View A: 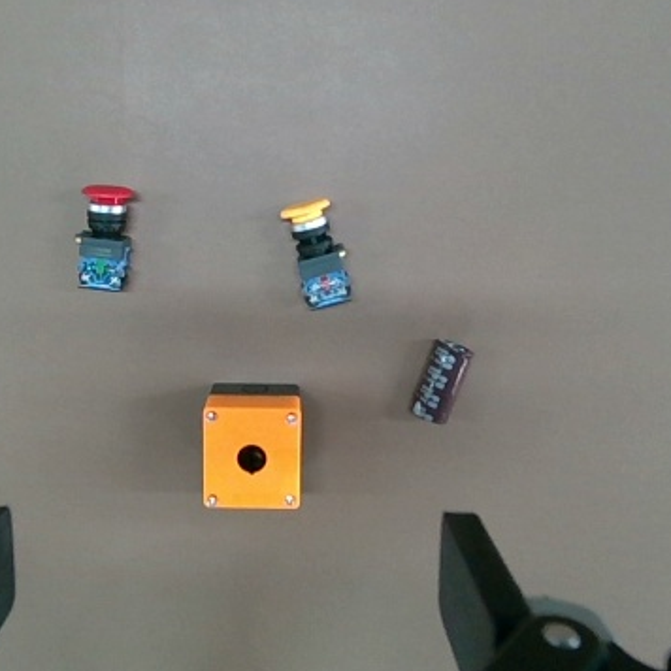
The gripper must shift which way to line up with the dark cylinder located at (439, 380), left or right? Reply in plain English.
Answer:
Hmm, right.
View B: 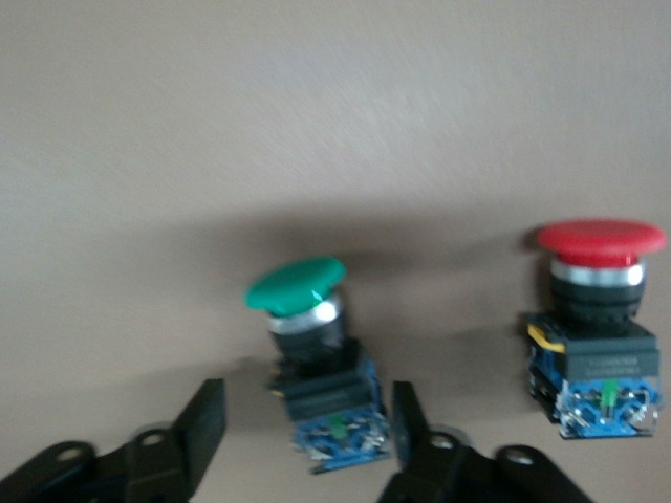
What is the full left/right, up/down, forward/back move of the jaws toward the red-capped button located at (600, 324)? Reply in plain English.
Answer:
Approximately 0.106 m to the right, 0.035 m up and 0.015 m back.
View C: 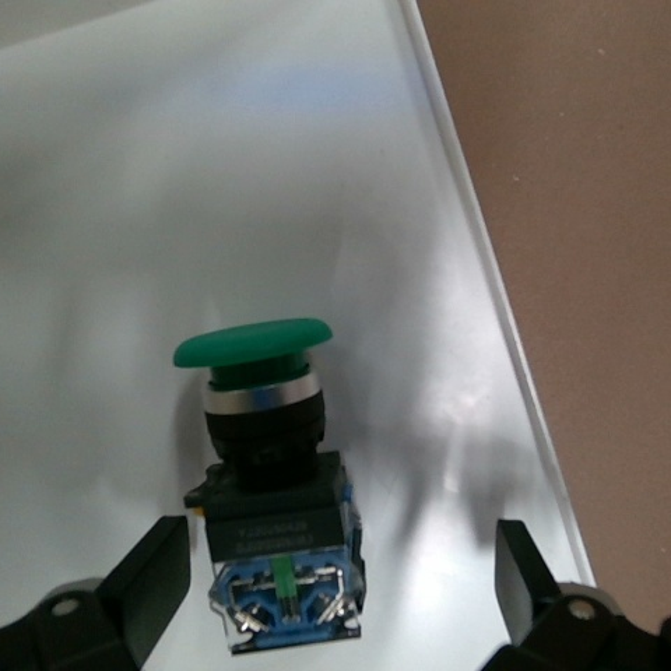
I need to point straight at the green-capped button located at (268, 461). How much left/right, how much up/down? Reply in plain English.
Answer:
Go 0.018 m to the left and 0.033 m up.
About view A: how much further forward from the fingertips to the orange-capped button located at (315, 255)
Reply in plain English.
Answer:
The orange-capped button located at (315, 255): 0.396 m.
